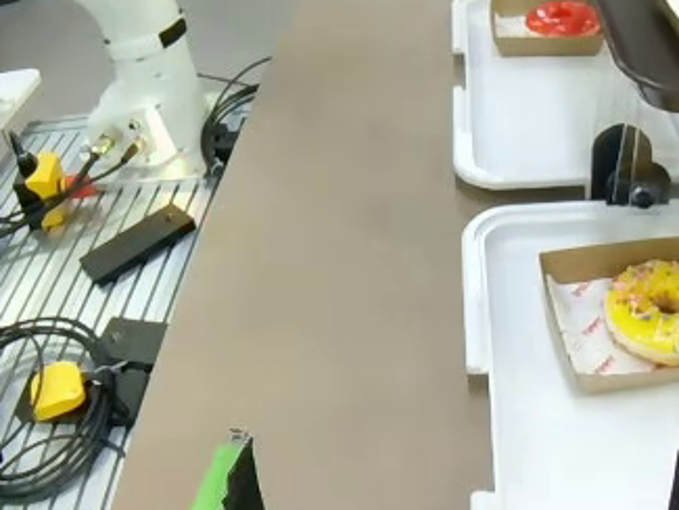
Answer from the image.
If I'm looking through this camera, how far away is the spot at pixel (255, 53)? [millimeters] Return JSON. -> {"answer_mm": 2812}
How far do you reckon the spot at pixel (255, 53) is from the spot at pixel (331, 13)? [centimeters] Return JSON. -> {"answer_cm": 181}
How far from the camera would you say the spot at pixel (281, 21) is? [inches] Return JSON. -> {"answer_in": 118}
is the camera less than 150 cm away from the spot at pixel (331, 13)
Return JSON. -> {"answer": true}
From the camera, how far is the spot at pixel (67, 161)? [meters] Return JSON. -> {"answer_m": 1.13}
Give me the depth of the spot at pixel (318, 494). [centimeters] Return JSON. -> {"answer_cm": 49}
